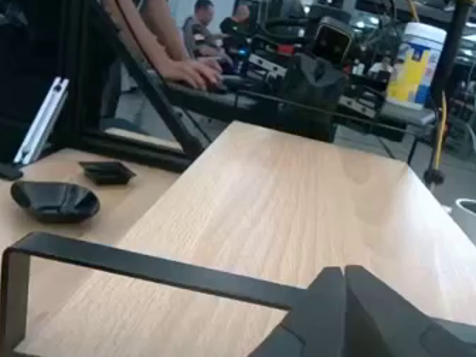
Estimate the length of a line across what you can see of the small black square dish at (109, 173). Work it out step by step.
Actual size ≈ 6.5 cm
Edge pixels: (84, 173), (133, 173)
Size in pixels = 133 − 84 = 49 px
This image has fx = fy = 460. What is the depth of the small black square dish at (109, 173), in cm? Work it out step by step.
Distance = focal length × actual size ÷ size in pixels = 460 × 6.5 ÷ 49 = 61.0 cm
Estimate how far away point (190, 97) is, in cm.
118.0
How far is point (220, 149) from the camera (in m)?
0.364
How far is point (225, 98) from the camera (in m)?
1.183
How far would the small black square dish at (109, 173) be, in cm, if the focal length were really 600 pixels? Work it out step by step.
Distance = focal length × actual size ÷ size in pixels = 600 × 6.5 ÷ 49 = 79.6 cm
